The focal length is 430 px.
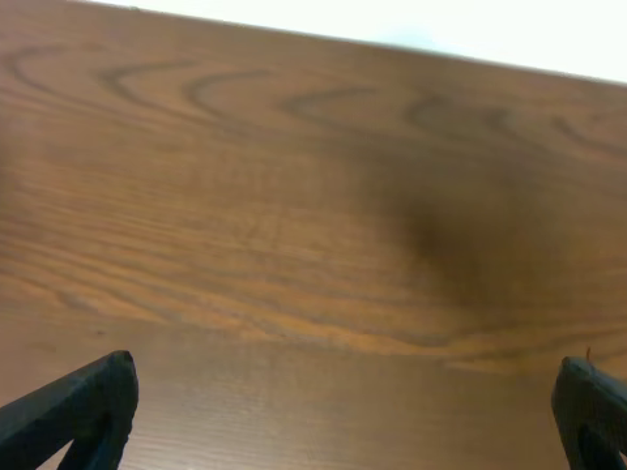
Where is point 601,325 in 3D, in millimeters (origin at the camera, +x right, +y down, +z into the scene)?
(269, 85, 374)

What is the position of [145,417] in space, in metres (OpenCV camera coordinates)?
(-0.136, 0.149, 0.357)

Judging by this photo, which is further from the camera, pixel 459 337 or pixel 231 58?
pixel 231 58

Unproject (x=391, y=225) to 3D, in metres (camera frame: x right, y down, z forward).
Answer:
(0.077, -0.010, 0.412)

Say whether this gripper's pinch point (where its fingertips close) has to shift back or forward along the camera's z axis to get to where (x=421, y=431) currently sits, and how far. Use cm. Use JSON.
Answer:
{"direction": "forward", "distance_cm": 25.3}

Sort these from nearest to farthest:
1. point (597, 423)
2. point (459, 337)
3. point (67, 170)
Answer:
point (597, 423), point (459, 337), point (67, 170)

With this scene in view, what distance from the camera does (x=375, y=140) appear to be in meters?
0.446

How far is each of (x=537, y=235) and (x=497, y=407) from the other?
0.561ft

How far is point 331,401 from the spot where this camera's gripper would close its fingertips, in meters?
0.284

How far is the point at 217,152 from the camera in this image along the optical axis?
17.46 inches

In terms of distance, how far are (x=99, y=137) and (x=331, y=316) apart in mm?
300

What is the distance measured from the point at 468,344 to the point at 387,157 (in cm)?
20.1

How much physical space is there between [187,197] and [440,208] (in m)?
0.251

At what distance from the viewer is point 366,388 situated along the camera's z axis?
0.361 m

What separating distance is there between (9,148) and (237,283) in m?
0.276

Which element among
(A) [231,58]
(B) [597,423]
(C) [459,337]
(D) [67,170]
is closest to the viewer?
(B) [597,423]

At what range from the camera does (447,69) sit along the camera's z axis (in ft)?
1.567

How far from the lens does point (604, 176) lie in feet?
1.404

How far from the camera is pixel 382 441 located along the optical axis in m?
0.346

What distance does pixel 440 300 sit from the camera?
386mm

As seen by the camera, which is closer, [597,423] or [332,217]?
[597,423]

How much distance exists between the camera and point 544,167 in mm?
433

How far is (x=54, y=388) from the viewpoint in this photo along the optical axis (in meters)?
0.078

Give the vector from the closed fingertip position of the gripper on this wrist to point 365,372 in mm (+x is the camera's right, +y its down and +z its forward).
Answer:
(38, 85, 270)

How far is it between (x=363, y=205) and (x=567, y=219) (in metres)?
0.209

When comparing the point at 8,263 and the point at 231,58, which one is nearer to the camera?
the point at 8,263

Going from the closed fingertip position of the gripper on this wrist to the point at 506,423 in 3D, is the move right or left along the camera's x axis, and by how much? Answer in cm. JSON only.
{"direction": "right", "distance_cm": 15.7}
